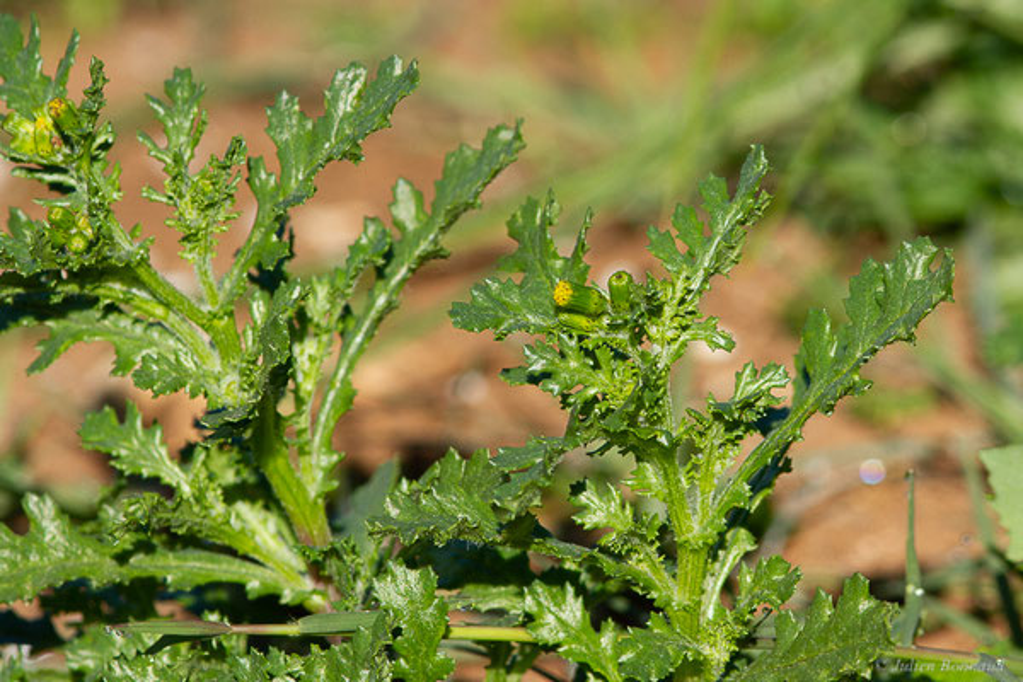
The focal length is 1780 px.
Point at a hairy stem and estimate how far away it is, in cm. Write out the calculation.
Pixel: (287, 478)
Endpoints: (260, 404), (317, 546)
Apparent size = √((317 − 260)² + (546 − 404)²) = 153 px
Real size ≈ 2.5 cm
Distance from the camera = focal length × real size ÷ apparent size = 1780 × 2.5 ÷ 153 = 29.1 cm
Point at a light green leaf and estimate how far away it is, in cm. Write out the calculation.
Pixel: (858, 340)
Endpoints: (722, 510), (933, 248)
Apparent size = √((933 − 722)² + (510 − 248)²) = 336 px
Real size ≈ 5.2 cm
Distance from the camera = focal length × real size ÷ apparent size = 1780 × 5.2 ÷ 336 = 27.5 cm
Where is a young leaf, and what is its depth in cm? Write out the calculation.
Pixel: (415, 253)
Endpoints: (312, 450), (497, 127)
Apparent size = √((497 − 312)² + (450 − 127)²) = 372 px
Real size ≈ 6.4 cm
Distance from the camera = focal length × real size ÷ apparent size = 1780 × 6.4 ÷ 372 = 30.6 cm
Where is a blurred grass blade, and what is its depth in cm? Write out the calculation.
Pixel: (911, 578)
Endpoints: (907, 645), (913, 471)
Apparent size = √((913 − 907)² + (645 − 471)²) = 174 px
Real size ≈ 3.0 cm
Distance from the camera = focal length × real size ÷ apparent size = 1780 × 3.0 ÷ 174 = 30.7 cm
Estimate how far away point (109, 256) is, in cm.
27.1
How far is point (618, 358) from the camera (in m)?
0.27
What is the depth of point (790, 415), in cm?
27.6
